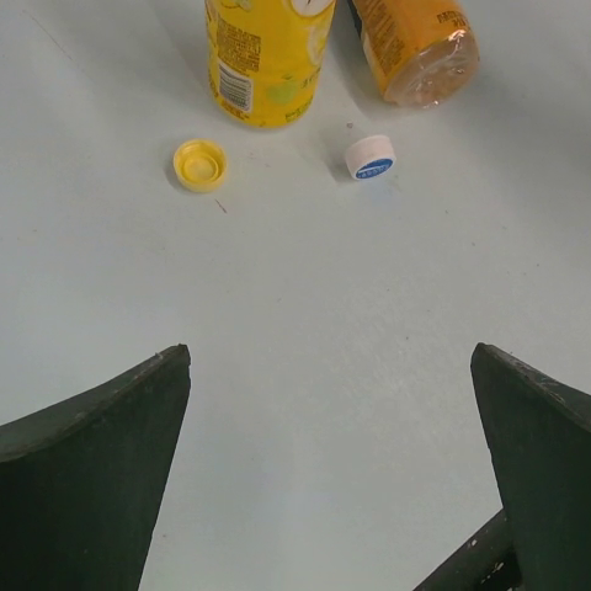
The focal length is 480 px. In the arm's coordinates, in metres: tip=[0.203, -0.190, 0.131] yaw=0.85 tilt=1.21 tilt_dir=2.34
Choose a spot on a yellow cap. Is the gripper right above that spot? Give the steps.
Yellow cap: pixel (200, 159)
Where the gripper would land: (288, 401)
Offset right in the picture ~ -0.056 m
Offset up in the picture ~ 0.141 m
Picture right, in the arm's axes = (cos(yaw), sin(yaw)) = (cos(0.85), sin(0.85)) = (0.660, 0.751)
Picture up, in the arm's axes = (-sin(yaw), cos(yaw)) = (-0.751, 0.660)
Move = offset right * picture right + offset up * picture up = -0.056 * (0.660, 0.751) + 0.141 * (-0.751, 0.660) = (-0.143, 0.051) m
Goal = tip + move = (0.203, -0.190) + (-0.143, 0.051) = (0.060, -0.139) m
Length of the move = sqrt((-0.143)**2 + 0.051**2) = 0.152 m
Lined up (within 0.02 m)? 0.152 >= 0.02, so no
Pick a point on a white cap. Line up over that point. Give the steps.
White cap: pixel (372, 156)
Where the gripper would land: (288, 401)
Offset right in the picture ~ 0.045 m
Offset up in the picture ~ 0.142 m
Picture right, in the arm's axes = (cos(yaw), sin(yaw)) = (cos(0.85), sin(0.85)) = (0.660, 0.751)
Picture up, in the arm's axes = (-sin(yaw), cos(yaw)) = (-0.751, 0.660)
Move = offset right * picture right + offset up * picture up = 0.045 * (0.660, 0.751) + 0.142 * (-0.751, 0.660) = (-0.077, 0.128) m
Goal = tip + move = (0.203, -0.190) + (-0.077, 0.128) = (0.126, -0.062) m
Length of the move = sqrt((-0.077)**2 + 0.128**2) = 0.149 m
Lined up before moving (within 0.02 m)? 0.149 >= 0.02, so no
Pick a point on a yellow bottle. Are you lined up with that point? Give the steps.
Yellow bottle: pixel (267, 43)
Where the gripper would land: (288, 401)
Offset right in the picture ~ -0.022 m
Offset up in the picture ~ 0.167 m
Picture right, in the arm's axes = (cos(yaw), sin(yaw)) = (cos(0.85), sin(0.85)) = (0.660, 0.751)
Picture up, in the arm's axes = (-sin(yaw), cos(yaw)) = (-0.751, 0.660)
Move = offset right * picture right + offset up * picture up = -0.022 * (0.660, 0.751) + 0.167 * (-0.751, 0.660) = (-0.140, 0.094) m
Goal = tip + move = (0.203, -0.190) + (-0.140, 0.094) = (0.063, -0.096) m
Length of the move = sqrt((-0.140)**2 + 0.094**2) = 0.169 m
Lined up (within 0.02 m)? 0.169 >= 0.02, so no
